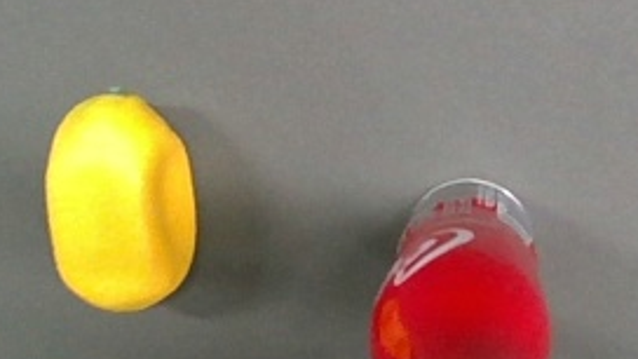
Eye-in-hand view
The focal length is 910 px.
To fit around the lemon, the fingers should spread 5.1 centimetres.
Checking the lemon against the bottle near (463, 334), the one with less depth is the bottle.
End to end, the lemon spans about 7.6 centimetres.
The lemon near (123, 217) and the bottle near (463, 334) sit about 15.3 centimetres from each other.
